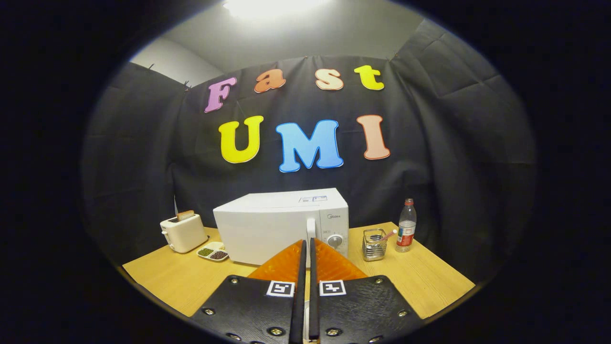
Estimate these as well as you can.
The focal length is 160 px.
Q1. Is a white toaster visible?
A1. yes

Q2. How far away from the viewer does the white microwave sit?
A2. 0.397 metres

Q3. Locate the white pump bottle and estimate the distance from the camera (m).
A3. white pump bottle not visible

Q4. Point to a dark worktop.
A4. not in view

